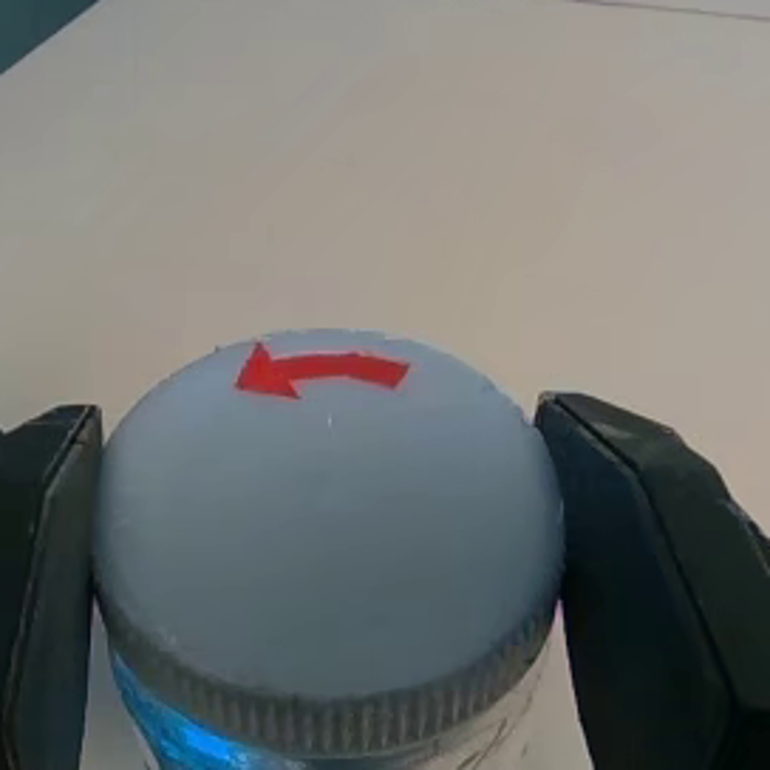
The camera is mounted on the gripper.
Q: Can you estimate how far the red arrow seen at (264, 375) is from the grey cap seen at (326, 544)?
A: Straight line: 2.5 cm.
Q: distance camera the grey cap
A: It's about 11.2 cm away.
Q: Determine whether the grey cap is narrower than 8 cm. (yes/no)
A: Yes.
